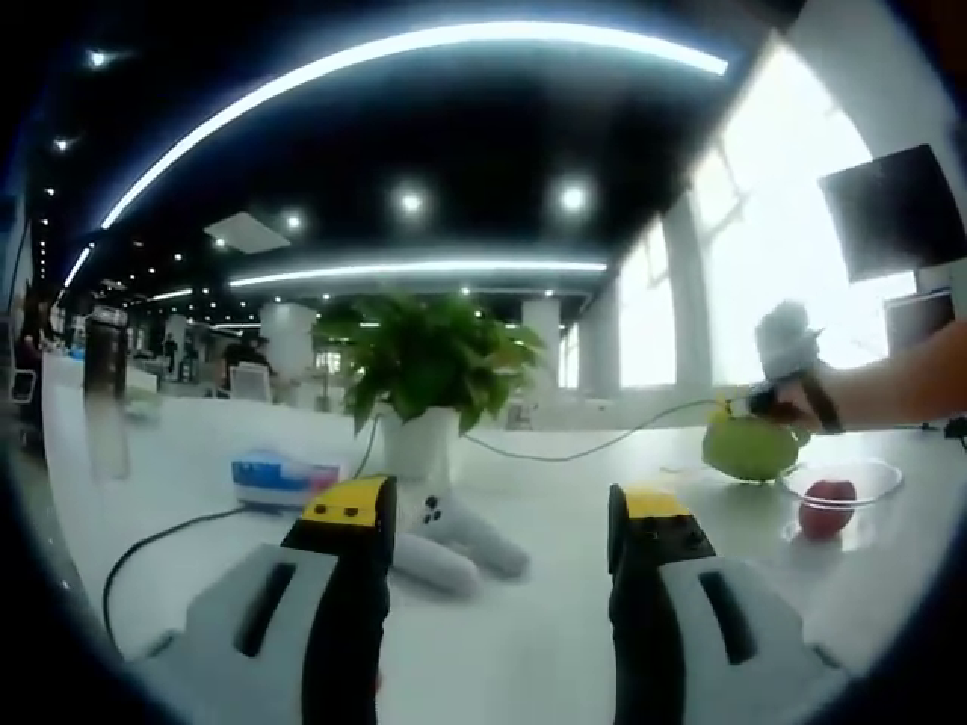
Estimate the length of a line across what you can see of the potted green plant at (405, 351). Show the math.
True size ≈ 24.7 cm
Edges: (354, 305), (479, 418)
Size in pixels = sqrt((479 - 354)^2 + (418 - 305)^2) = 169 px
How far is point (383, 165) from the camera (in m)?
2.62
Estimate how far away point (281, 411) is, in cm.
114.0
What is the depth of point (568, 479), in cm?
52.4
